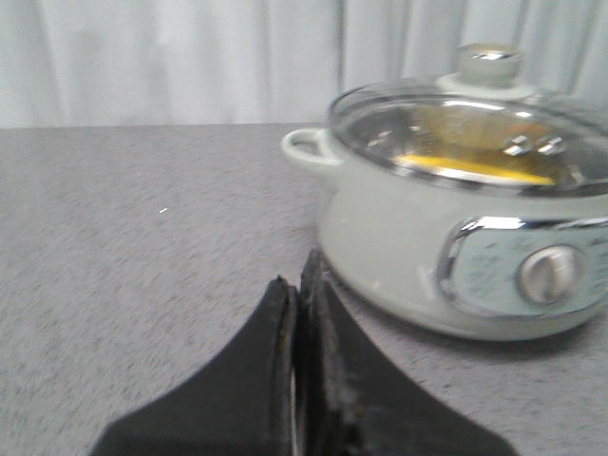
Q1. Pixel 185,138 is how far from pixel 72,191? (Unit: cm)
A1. 19.8 cm

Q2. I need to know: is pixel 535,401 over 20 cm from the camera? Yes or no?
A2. yes

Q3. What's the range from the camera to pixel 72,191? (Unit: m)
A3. 0.544 m

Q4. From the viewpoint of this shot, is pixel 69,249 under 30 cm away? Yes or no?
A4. no

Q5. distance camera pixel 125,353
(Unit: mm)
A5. 331 mm

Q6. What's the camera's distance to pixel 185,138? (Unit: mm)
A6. 699 mm

